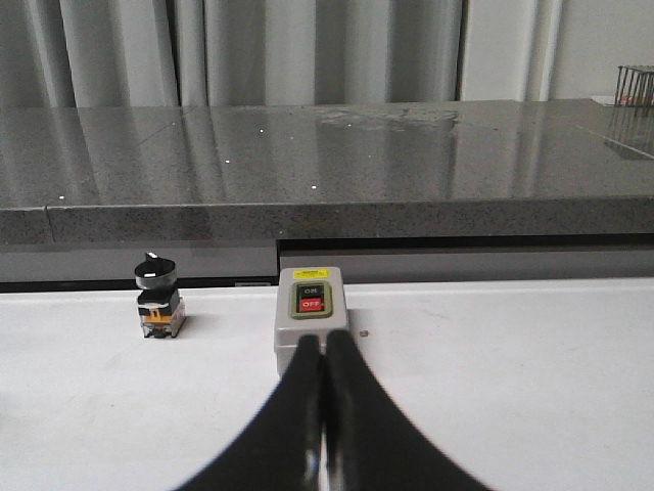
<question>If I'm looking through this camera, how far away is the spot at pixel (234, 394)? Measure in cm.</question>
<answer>That's 38.5 cm.</answer>
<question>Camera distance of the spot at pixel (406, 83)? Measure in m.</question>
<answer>The depth is 1.075 m.</answer>
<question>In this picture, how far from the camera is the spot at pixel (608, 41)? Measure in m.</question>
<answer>The spot at pixel (608, 41) sits about 1.024 m away.</answer>
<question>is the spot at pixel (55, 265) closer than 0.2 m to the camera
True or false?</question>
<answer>False</answer>
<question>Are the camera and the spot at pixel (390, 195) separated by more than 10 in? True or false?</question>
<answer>True</answer>
